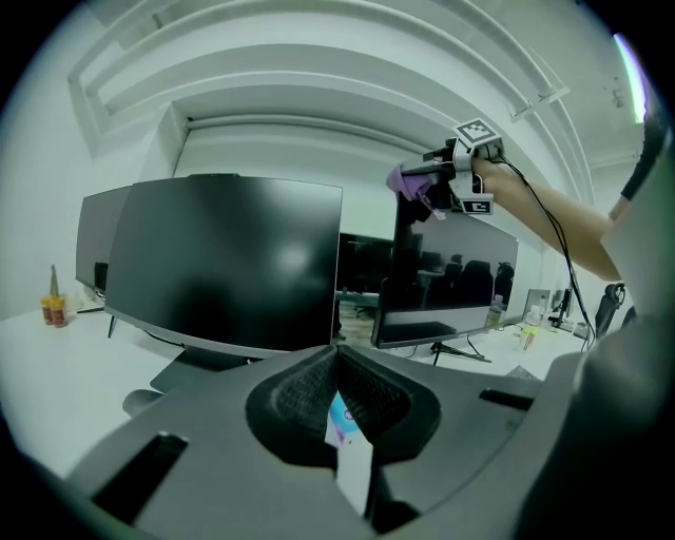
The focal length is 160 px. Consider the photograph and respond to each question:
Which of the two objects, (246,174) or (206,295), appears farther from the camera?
(246,174)

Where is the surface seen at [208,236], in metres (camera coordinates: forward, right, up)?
(0.242, -0.232, 0.057)

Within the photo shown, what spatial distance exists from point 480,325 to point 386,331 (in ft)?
1.364

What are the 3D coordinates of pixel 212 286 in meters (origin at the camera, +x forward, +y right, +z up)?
(0.239, -0.218, -0.033)

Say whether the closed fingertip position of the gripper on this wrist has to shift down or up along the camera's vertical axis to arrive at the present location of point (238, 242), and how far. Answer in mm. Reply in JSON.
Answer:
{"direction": "up", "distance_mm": 99}

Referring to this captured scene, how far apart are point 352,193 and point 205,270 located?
0.711 meters

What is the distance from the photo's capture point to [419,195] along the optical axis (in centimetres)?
28.2

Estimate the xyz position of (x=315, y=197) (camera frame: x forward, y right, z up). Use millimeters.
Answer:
(292, -40, 135)

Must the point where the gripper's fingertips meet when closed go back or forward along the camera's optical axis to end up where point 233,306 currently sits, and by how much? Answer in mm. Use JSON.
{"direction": "forward", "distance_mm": 135}

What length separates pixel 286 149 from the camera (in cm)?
68.8

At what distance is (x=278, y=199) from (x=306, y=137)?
0.702 metres

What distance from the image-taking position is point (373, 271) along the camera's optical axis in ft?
2.604

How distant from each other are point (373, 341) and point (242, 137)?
3.638 feet

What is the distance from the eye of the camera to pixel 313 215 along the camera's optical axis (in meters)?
0.287

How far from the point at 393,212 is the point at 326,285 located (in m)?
0.685

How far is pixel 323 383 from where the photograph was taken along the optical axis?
0.084 m

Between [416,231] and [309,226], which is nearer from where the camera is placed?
[309,226]

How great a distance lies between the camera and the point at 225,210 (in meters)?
0.253

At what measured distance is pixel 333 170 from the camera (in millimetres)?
732

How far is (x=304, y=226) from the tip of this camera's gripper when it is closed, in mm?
224

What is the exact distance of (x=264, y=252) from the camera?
0.856 ft

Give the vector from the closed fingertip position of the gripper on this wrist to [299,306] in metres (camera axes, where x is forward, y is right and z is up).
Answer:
(0.156, -0.072, -0.013)

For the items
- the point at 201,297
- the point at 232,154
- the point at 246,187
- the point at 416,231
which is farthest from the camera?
the point at 232,154

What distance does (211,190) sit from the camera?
0.250 meters

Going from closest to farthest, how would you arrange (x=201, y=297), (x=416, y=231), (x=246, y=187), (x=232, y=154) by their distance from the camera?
(x=201, y=297) < (x=246, y=187) < (x=416, y=231) < (x=232, y=154)

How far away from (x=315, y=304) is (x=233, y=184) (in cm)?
28.2

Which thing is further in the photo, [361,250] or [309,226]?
[361,250]
